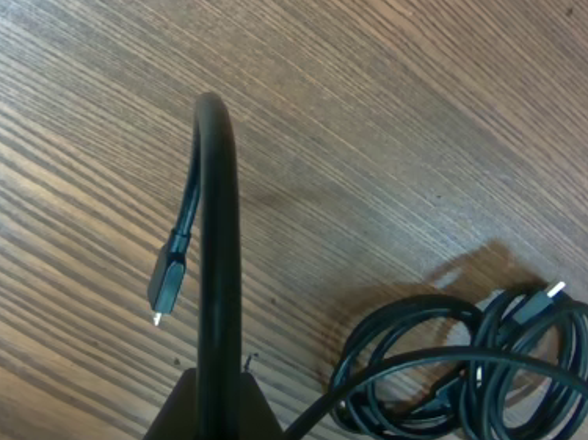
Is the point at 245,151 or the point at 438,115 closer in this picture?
the point at 245,151

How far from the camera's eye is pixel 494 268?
302mm

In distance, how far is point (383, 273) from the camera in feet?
0.92

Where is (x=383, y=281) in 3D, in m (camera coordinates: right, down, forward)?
(0.047, 0.033, 0.283)

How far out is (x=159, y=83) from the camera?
219 millimetres

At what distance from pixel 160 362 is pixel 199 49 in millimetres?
158

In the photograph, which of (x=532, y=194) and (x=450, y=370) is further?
(x=450, y=370)

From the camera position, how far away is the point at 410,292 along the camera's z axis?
0.29 meters

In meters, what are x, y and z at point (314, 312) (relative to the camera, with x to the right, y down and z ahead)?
(0.010, 0.049, 0.277)

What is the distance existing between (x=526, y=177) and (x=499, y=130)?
0.03 meters

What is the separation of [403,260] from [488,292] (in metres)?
0.06

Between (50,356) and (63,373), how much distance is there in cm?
1.2

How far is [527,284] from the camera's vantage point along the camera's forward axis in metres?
0.31

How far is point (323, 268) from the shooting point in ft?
0.89

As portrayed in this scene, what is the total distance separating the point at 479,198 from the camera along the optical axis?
0.28m

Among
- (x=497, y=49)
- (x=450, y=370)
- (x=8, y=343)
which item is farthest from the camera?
(x=450, y=370)

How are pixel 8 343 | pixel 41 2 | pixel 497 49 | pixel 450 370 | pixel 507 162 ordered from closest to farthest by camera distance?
1. pixel 41 2
2. pixel 8 343
3. pixel 497 49
4. pixel 507 162
5. pixel 450 370

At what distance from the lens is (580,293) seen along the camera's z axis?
1.069ft

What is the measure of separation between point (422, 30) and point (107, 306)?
0.20 meters

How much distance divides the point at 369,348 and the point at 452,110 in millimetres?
133

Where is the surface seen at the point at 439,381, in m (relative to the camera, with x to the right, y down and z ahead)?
(0.084, 0.095, 0.315)

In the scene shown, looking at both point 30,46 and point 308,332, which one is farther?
point 308,332

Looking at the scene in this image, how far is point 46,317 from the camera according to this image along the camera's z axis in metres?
0.23
